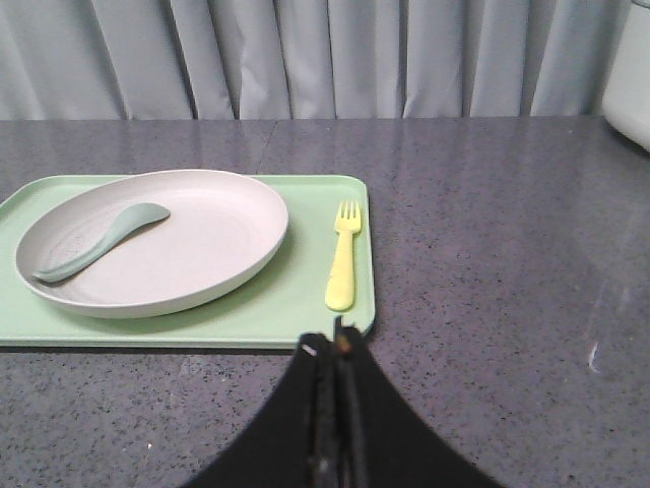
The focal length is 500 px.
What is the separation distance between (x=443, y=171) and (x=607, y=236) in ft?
0.640

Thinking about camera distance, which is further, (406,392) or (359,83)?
(359,83)

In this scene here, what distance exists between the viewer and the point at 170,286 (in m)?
0.412

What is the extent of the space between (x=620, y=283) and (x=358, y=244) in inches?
8.47

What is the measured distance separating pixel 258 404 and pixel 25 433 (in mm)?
138

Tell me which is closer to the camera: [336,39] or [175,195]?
[175,195]

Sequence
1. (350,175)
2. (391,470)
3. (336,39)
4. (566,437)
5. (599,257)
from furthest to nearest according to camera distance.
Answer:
(336,39), (350,175), (599,257), (566,437), (391,470)

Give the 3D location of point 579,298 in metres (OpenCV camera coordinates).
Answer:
(0.199, 0.051, 0.390)

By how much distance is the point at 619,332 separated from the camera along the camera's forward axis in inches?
14.07

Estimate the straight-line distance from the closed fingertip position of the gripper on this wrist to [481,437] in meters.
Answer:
0.211

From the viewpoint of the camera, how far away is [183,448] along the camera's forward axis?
0.288 m

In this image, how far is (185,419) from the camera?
1.000 ft

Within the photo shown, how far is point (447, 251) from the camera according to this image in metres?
0.451

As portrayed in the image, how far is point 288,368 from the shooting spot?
0.094 meters

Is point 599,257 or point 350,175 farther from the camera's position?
point 350,175

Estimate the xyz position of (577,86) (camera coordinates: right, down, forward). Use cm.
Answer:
(37.4, -21.3, 73.9)

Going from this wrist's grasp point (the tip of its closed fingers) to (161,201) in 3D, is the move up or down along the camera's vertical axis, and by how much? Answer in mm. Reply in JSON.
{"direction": "up", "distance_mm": 64}

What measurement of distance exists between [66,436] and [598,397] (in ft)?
1.054

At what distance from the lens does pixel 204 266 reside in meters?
0.435

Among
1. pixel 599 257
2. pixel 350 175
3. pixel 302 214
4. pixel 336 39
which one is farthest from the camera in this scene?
pixel 336 39

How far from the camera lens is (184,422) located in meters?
0.303

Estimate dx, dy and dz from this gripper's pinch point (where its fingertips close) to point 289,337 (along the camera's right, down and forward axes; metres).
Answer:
(-0.026, 0.043, 0.243)

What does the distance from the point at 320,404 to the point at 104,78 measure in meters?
0.807

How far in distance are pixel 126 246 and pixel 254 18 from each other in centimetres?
41.4

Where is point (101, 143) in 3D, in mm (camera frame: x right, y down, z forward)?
(-311, -124, 709)

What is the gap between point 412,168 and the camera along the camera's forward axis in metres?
0.611

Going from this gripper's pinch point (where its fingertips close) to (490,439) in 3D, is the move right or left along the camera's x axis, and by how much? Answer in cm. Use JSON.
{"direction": "right", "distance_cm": 9.3}
